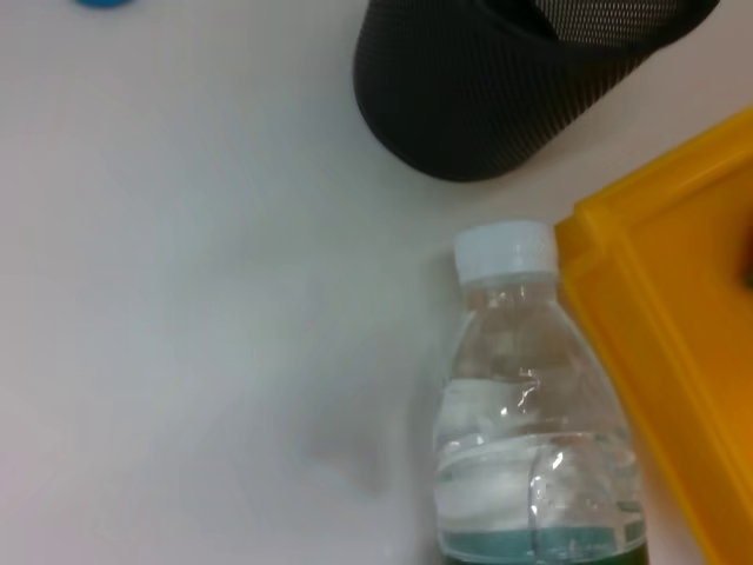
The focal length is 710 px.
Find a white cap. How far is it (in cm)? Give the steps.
Position in the image: (521, 246)
Edges: (456, 256), (555, 244)
Apparent size = √((555 - 456)² + (256 - 244)²) = 100 px
Physical size ≈ 3.0 cm
Depth = focal length × physical size / apparent size = 710 × 3.0 / 100 = 21.3 cm
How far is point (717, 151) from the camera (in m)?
0.184
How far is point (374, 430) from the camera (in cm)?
23.6
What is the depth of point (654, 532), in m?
0.249
